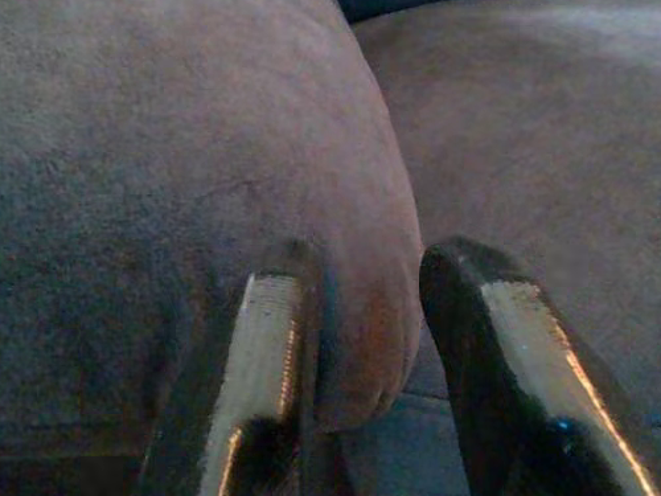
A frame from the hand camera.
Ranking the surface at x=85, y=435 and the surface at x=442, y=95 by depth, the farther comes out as the surface at x=442, y=95.
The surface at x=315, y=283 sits 8.7 cm from the camera.
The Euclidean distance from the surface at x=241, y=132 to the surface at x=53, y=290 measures 5.6 cm.
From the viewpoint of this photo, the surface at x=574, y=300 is 21.6 cm away.
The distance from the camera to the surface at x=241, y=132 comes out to 13.4 cm.
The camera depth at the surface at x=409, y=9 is 52.7 cm.
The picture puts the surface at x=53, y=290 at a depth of 11.2 cm.
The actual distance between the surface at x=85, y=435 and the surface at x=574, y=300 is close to 18.1 cm.
